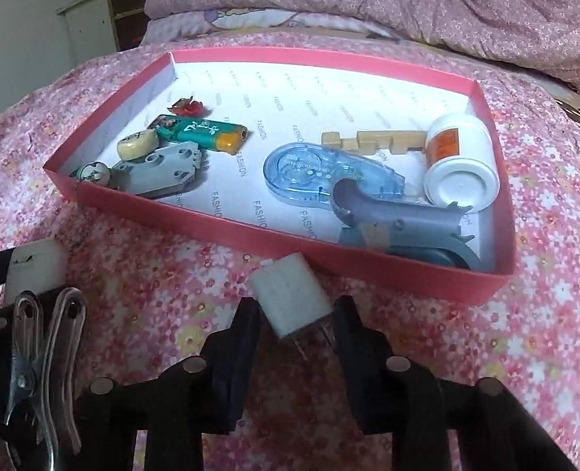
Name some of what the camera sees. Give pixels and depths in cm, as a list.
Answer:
- blue tape dispenser [323, 174]: 16.2 cm
- white bottle [460, 167]: 12.9 cm
- white plug adapter [291, 301]: 11.5 cm
- white side shelf [95, 17]: 94.8 cm

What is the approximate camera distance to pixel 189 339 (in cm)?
13.0

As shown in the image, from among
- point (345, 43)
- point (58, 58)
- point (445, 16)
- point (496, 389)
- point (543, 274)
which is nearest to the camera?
point (496, 389)

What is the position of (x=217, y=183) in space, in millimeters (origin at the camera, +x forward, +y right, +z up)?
(180, -43, 31)

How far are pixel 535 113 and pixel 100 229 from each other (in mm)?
440

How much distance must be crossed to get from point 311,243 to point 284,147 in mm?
78

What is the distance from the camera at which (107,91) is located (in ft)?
0.940

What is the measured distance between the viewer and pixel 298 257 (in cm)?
12.4

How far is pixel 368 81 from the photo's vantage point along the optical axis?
0.728 ft

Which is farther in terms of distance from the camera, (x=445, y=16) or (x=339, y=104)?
(x=445, y=16)

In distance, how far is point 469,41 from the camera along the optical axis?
46.3 cm

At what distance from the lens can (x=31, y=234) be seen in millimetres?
173

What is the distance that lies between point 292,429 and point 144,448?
6.6 centimetres

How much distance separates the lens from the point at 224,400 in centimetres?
7.2

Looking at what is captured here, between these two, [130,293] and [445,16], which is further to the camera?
[445,16]

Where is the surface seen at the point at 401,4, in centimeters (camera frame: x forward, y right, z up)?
(52.6, 24.9, 51.8)

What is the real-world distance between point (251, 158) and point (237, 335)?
0.123 metres

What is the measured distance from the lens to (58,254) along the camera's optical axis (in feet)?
0.420
